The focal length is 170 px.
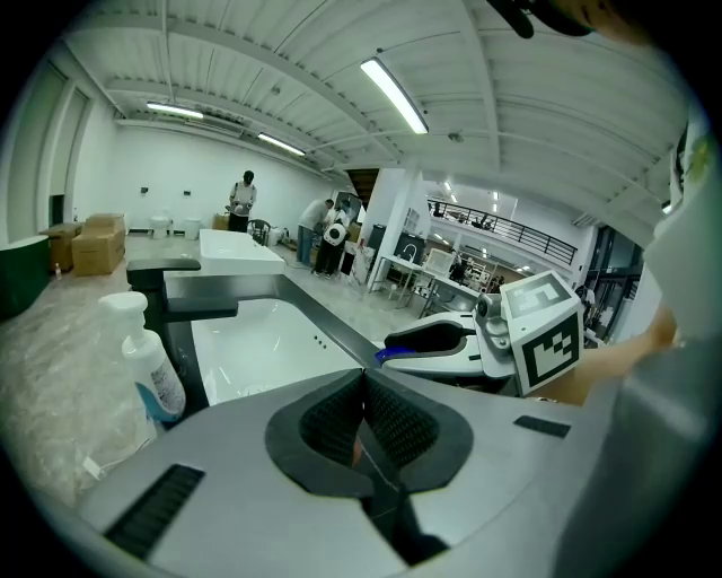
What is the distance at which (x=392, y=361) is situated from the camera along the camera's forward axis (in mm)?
168

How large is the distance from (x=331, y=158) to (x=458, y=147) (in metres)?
3.031

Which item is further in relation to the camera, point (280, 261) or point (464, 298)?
point (464, 298)

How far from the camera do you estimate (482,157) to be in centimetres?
203.1

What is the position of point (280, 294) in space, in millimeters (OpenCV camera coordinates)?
(-284, 21, 576)

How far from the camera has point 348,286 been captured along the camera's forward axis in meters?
3.327

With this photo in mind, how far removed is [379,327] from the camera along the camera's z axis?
7.236 feet

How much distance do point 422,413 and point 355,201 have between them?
4344 millimetres

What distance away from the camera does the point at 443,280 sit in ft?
8.863

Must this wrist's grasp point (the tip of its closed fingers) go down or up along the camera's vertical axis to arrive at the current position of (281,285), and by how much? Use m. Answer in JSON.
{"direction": "up", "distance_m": 0.066}

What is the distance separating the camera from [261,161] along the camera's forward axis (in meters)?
3.569

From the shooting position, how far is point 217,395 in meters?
0.218

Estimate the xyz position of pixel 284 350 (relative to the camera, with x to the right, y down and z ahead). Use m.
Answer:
(-0.215, 0.179, 0.450)

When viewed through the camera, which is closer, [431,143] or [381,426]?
[381,426]

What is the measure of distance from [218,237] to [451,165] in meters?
3.967

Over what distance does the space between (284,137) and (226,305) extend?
467.0cm

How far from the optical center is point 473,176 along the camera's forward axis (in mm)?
2499

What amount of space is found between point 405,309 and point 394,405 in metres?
3.153

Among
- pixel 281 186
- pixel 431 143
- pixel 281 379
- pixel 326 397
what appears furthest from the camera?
pixel 281 186

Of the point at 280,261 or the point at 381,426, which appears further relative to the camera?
the point at 280,261

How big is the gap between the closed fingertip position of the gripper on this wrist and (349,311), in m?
2.312

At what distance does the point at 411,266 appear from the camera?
114.21 inches

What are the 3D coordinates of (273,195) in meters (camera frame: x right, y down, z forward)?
(-2.448, -2.616, 4.192)

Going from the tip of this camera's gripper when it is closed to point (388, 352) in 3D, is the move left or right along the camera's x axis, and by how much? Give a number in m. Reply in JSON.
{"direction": "right", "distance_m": 0.026}

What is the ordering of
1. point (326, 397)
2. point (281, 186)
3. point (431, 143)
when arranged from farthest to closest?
point (281, 186) > point (431, 143) > point (326, 397)

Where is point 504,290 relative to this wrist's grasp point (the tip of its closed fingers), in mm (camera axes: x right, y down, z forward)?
(139, -51, 34)

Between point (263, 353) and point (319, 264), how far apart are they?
290.1 centimetres
